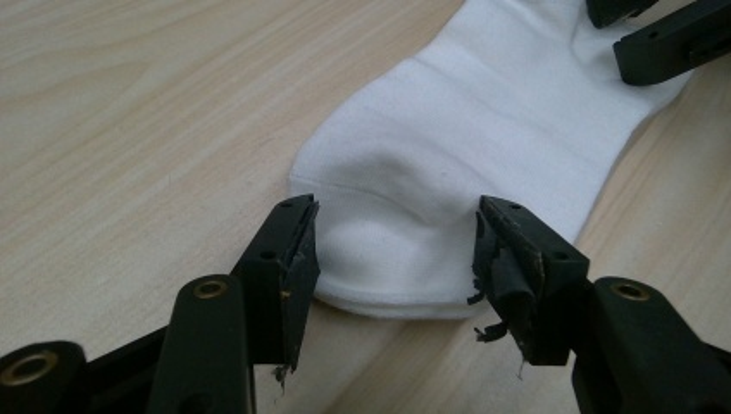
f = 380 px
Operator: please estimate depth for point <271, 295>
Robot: 6.9 cm
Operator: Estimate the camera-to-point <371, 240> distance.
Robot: 10.0 cm
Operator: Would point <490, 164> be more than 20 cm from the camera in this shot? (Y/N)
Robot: N
